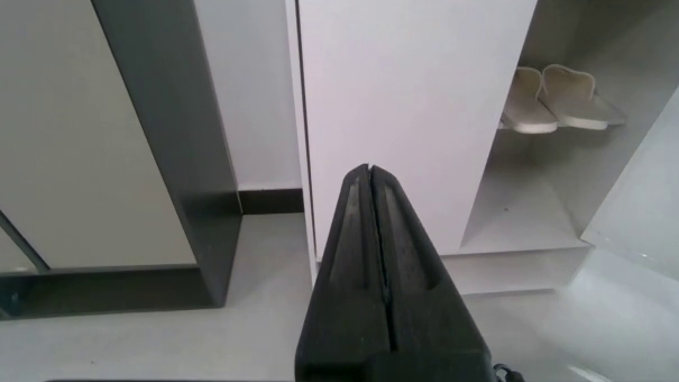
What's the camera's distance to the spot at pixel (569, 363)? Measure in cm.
approx. 60.4 centimeters

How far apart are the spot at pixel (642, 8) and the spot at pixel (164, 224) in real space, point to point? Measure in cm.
approx. 69.1 centimeters

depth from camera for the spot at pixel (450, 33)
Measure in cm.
approx. 36.4 centimeters

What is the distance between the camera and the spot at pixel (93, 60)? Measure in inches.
approx. 13.9 inches

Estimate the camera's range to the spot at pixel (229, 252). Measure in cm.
approx. 71.1 centimeters

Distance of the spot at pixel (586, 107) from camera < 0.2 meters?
no

